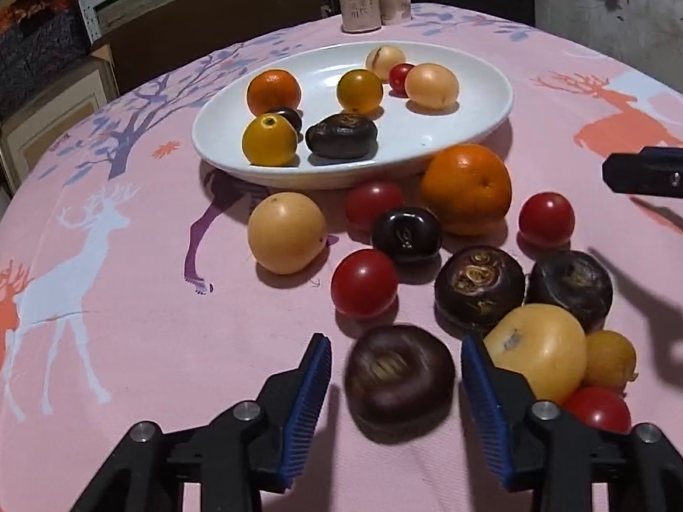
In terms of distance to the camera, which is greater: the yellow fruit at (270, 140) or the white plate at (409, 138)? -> The white plate is deeper.
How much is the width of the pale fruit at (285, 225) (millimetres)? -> Maybe 41 mm.
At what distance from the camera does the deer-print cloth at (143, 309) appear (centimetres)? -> It's roughly 16.8 cm from the lens.
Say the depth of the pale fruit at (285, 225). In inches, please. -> Roughly 6.4 in from the viewpoint.
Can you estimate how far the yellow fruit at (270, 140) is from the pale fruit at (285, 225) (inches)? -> approx 3.0 in
